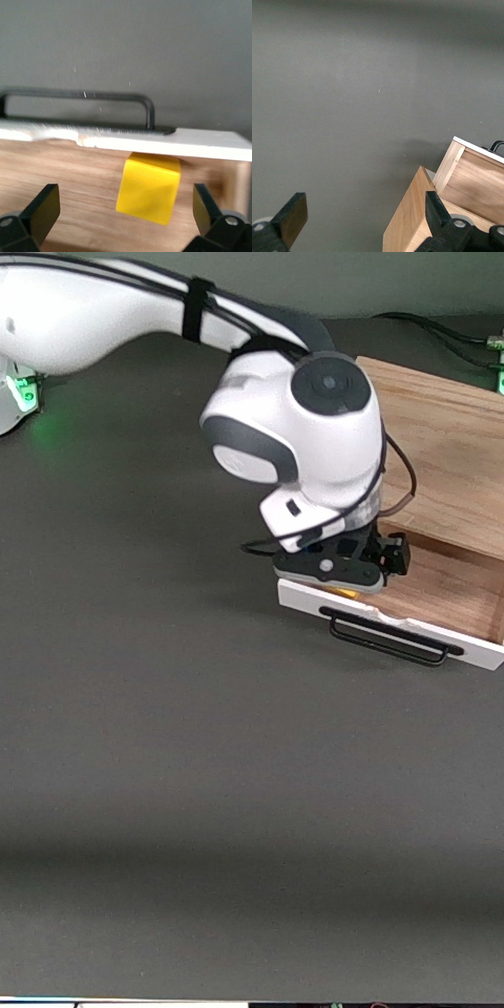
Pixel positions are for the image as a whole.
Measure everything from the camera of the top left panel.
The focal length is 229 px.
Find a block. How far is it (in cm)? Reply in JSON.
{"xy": [148, 187], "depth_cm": 19.5}
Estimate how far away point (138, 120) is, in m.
0.360
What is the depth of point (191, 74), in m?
0.343
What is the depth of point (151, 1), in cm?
34.0
